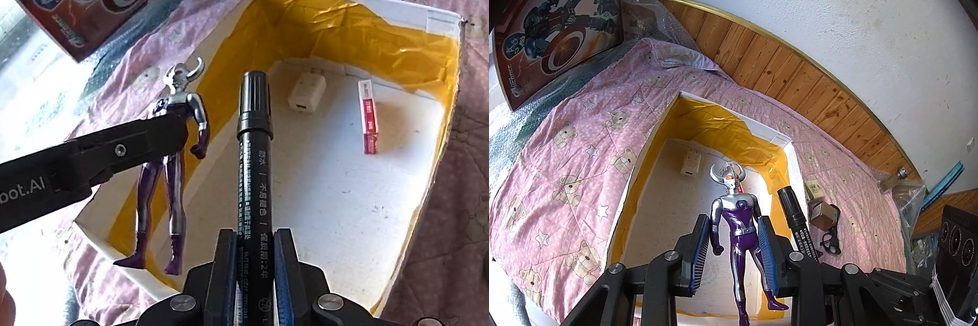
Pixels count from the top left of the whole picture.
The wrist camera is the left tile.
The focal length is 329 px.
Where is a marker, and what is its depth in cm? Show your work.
Location: (251, 185)
Edges: (237, 228), (272, 228)
Size in the image = 272 - 237 = 35 px
Actual size: about 1.3 cm
Distance from the camera = focal length * actual size / size in the image = 329 * 1.3 / 35 = 12.2 cm
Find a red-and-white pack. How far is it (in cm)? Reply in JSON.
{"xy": [370, 116], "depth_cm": 29.8}
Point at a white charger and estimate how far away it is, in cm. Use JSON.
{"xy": [308, 91], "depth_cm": 35.8}
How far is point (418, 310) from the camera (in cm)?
22.4
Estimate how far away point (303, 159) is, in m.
0.34
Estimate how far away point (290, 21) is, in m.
0.35
